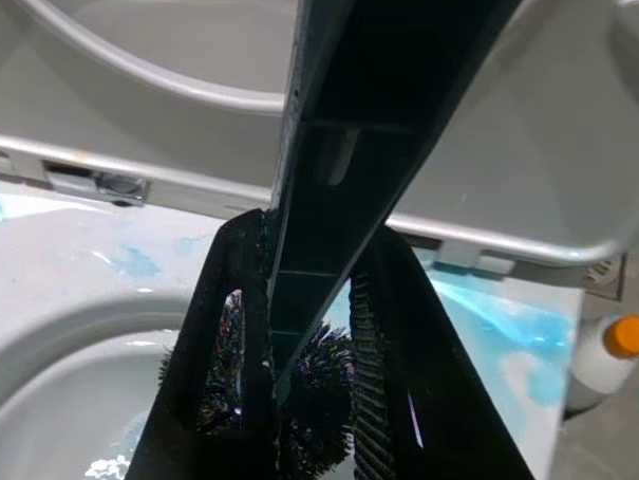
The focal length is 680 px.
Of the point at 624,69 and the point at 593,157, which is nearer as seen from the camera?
the point at 624,69

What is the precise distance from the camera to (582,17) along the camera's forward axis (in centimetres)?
26.5

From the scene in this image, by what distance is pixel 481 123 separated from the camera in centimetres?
31.5

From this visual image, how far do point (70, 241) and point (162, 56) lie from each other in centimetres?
14.7

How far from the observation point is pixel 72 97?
0.344 m

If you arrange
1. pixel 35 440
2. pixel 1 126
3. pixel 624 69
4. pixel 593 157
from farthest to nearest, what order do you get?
pixel 35 440
pixel 1 126
pixel 593 157
pixel 624 69

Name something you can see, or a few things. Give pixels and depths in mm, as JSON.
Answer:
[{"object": "cleaner", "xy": [604, 362], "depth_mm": 584}]

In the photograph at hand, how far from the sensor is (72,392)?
457 millimetres

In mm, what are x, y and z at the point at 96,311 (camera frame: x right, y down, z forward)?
(-136, 43, 406)

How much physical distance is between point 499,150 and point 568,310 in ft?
0.442

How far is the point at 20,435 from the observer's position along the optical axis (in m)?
0.441

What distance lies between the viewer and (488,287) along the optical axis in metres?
0.417

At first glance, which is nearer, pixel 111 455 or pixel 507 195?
pixel 507 195

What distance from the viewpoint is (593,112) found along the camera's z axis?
11.77 inches

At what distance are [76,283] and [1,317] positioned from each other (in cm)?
4.8

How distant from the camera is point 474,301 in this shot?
16.26 inches

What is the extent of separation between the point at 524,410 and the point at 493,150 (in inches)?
5.99

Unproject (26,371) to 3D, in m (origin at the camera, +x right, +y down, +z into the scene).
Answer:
(-0.189, 0.084, 0.422)
